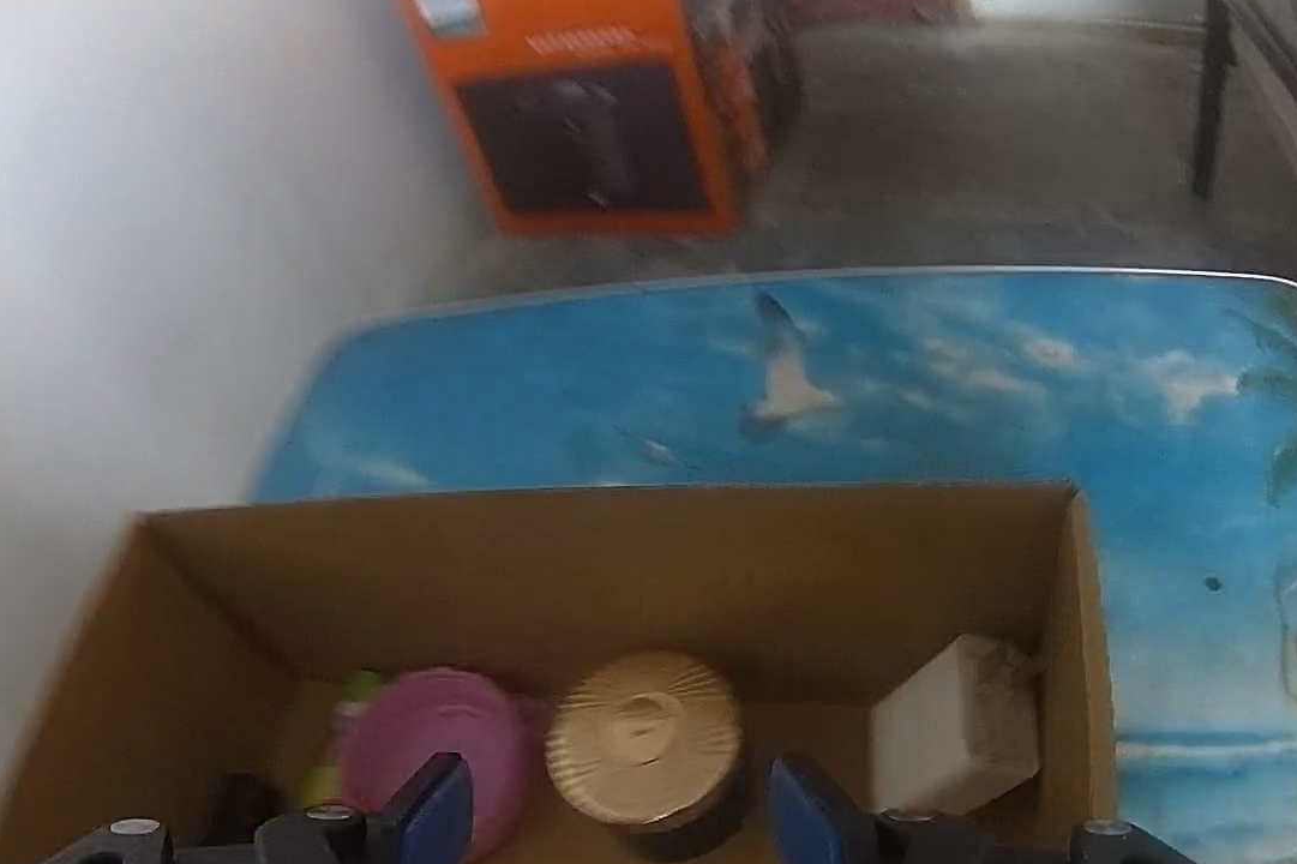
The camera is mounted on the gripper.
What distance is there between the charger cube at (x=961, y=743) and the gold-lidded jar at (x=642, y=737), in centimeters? Roughly 9.3 cm in a straight line.
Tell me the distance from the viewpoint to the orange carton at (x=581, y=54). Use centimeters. Maybe 107.0 cm.
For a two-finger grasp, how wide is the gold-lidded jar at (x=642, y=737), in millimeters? 61 mm, roughly.
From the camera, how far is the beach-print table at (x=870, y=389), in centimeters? Its depth is about 38.4 cm.
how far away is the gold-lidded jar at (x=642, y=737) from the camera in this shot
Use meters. It's roughly 0.265 m from the lens.
